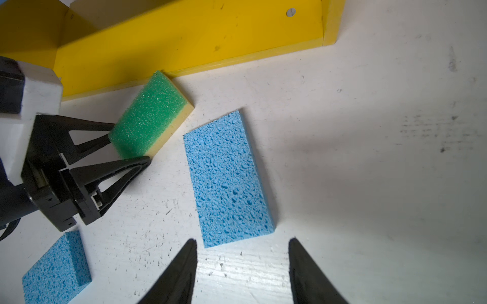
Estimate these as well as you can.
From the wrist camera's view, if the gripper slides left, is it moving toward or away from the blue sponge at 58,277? toward
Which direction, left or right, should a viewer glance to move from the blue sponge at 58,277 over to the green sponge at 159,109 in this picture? right
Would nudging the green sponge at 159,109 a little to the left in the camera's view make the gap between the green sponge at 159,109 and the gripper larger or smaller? larger
